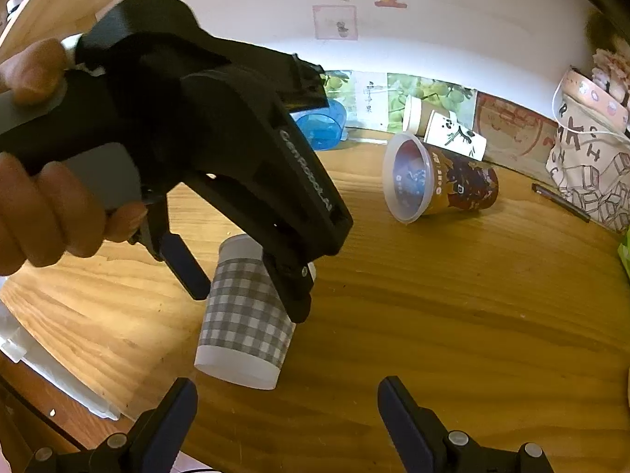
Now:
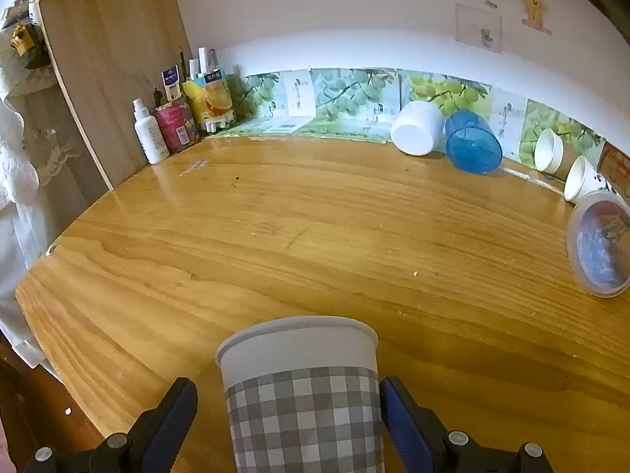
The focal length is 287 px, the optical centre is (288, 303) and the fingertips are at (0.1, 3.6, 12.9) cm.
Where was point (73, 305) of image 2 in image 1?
[57, 300]
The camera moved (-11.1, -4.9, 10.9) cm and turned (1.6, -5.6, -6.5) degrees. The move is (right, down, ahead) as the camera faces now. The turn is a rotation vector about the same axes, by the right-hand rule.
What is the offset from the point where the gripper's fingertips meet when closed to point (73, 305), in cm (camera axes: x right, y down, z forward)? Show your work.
In image 1: (57, 300)
Lens distortion: too large to triangulate
Depth ≈ 23.6 cm
Right of the camera ≈ -22.3 cm
Down from the camera ≈ 0.2 cm
Offset = (right, down, depth) − fingertips = (-22.3, 0.2, 23.6) − (0.1, 3.6, 12.9) = (-22.4, -3.4, 10.7) cm
Would the fingertips close on that exact spot? no
